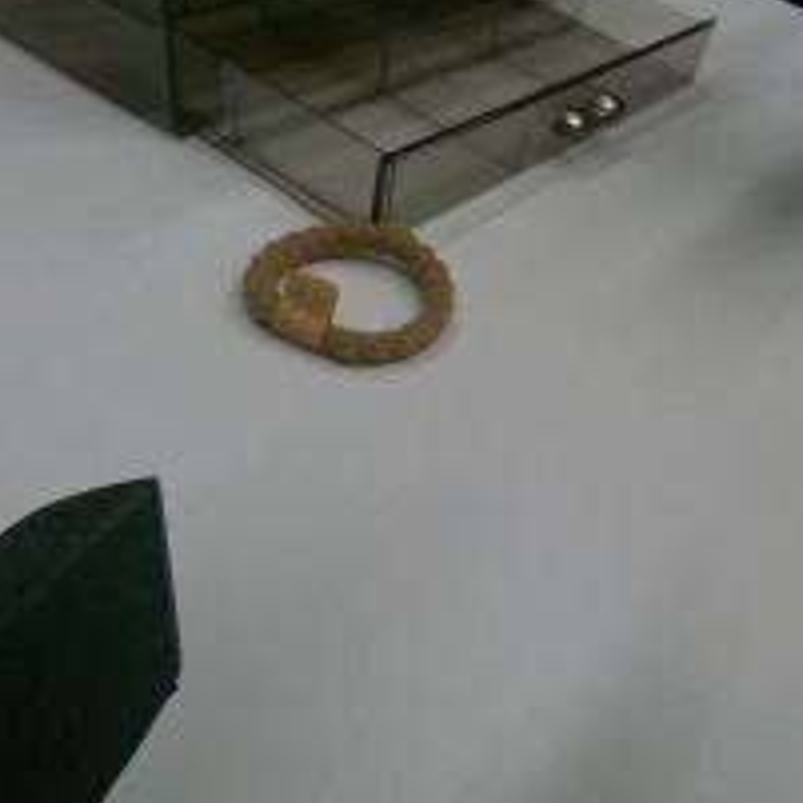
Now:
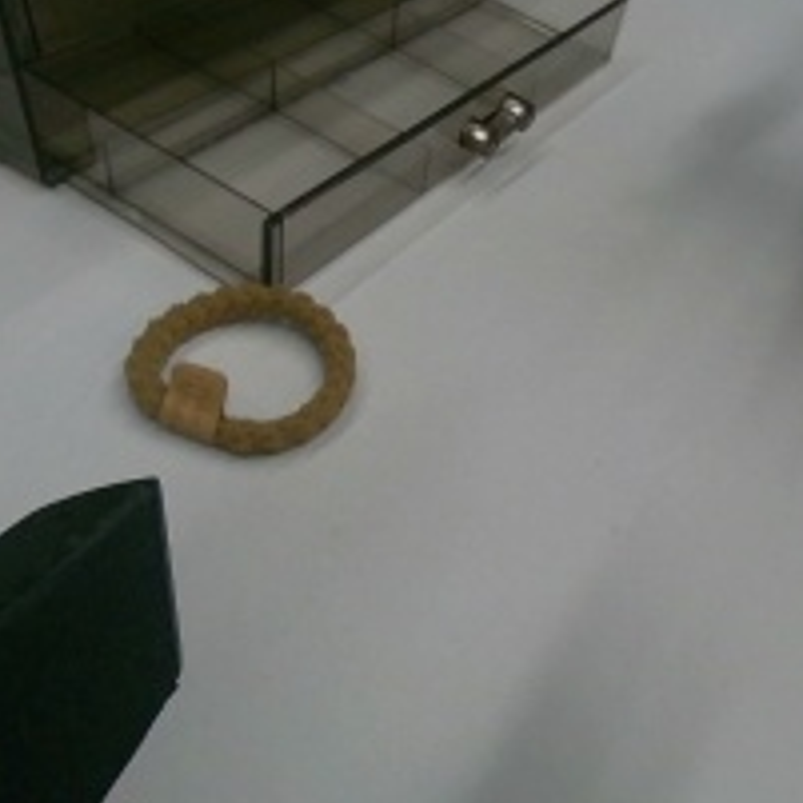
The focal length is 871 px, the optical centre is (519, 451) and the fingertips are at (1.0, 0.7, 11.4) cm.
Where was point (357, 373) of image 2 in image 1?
[454, 303]
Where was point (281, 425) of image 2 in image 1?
[384, 337]
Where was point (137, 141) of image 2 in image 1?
[264, 88]
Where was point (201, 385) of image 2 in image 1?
[315, 293]
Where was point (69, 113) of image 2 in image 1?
[207, 66]
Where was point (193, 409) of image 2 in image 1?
[304, 314]
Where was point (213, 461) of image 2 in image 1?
[319, 367]
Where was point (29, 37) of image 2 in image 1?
out of view
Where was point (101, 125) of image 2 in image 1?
[232, 74]
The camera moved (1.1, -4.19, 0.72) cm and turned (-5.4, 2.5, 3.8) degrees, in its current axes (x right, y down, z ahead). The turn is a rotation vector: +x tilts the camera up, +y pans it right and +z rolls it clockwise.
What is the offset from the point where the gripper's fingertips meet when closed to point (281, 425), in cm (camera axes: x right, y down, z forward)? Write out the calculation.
In image 1: (384, 337)
Lens distortion: small
With the camera's turn undone = (384, 337) rotated by (5.4, -2.5, -3.8) degrees = (332, 262)
Parallax in y = 262 − 425 = -163 px
Pixels from centre = 262 − 451 = -189 px
Depth = (focal length × move down − pixels from centre × move ahead) / parallax = (871 × (-4.19) − (-189) × 0.72) / (-163) = (-3649.49 − (-136.08)) / (-163) = -3513.41 / (-163) = 21.6 cm
Right of the camera = (x − centre x) × depth / focal length = (281 − 519) × 21.6 / 871 = -5.9 cm
Down from the camera = (y − centre y) × depth / focal length = (425 − 451) × 21.6 / 871 = -0.6 cm
Offset = (right, down, depth) − fingertips = (-5.9, -0.6, 21.6) − (1.0, 0.7, 11.4) = (-6.9, -1.3, 10.2) cm
Would the fingertips close on that exact spot? no
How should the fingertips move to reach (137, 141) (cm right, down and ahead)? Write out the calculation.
In image 1: (264, 88)
Lens distortion: small
With the camera's turn undone = (264, 88) rotated by (5.4, -2.5, -3.8) degrees = (182, 2)
Parallax in y = 2 − 141 = -139 px
Pixels from centre = 2 − 451 = -449 px
Depth = (focal length × move down − pixels from centre × move ahead) / parallax = (871 × (-4.19) − (-449) × 0.72) / (-139) = (-3649.49 − (-323.28)) / (-139) = -3326.21 / (-139) = 23.9 cm
Right of the camera = (x − centre x) × depth / focal length = (137 − 519) × 23.9 / 871 = -10.5 cm
Down from the camera = (y − centre y) × depth / focal length = (141 − 451) × 23.9 / 871 = -8.5 cm
Offset = (right, down, depth) − fingertips = (-10.5, -8.5, 23.9) − (1.0, 0.7, 11.4) = (-11.5, -9.2, 12.5) cm
Would the fingertips close on that exact spot? no
